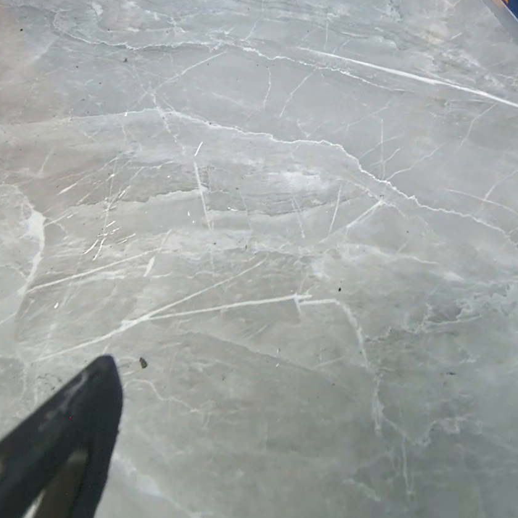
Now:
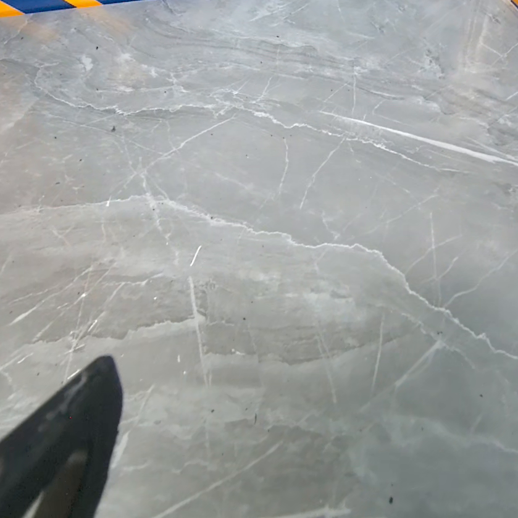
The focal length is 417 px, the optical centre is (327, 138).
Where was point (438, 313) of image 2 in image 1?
[381, 184]
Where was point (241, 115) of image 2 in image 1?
[232, 50]
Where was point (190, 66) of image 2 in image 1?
[187, 12]
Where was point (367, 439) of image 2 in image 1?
[325, 257]
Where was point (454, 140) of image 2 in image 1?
[405, 68]
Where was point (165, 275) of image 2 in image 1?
[175, 161]
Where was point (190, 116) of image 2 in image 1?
[189, 51]
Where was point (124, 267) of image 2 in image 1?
[142, 156]
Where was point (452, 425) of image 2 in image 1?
[385, 248]
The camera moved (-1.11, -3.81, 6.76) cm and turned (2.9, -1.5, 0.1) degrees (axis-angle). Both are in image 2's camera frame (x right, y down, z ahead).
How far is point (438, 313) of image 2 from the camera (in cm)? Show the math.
Match in image 1: (381, 184)
Lens distortion: small, but non-square pixels can throw off triangulation
Depth: about 20.3 cm
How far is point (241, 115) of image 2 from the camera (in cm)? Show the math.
Match in image 1: (232, 50)
Lens distortion: small, but non-square pixels can throw off triangulation
Depth: about 30.4 cm
